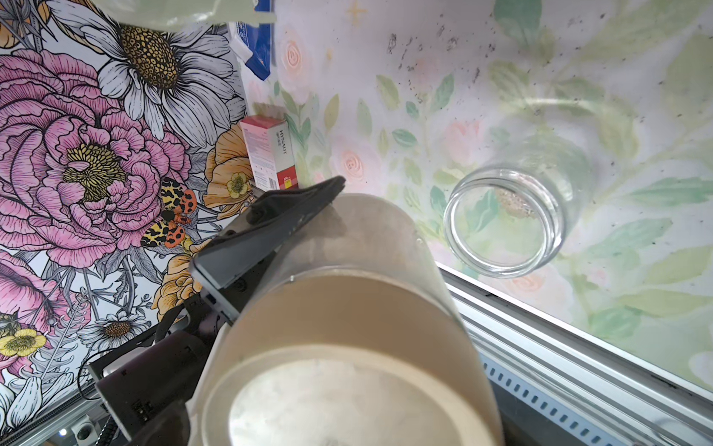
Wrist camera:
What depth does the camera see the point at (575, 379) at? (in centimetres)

Close to 34.0 centimetres.

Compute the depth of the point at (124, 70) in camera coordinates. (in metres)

0.473 metres or so.

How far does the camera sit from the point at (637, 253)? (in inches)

Its depth is about 10.3 inches.

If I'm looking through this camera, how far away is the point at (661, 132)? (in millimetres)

The depth is 227 millimetres.

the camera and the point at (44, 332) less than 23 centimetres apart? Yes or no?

no

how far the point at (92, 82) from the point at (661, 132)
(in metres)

~0.699 metres

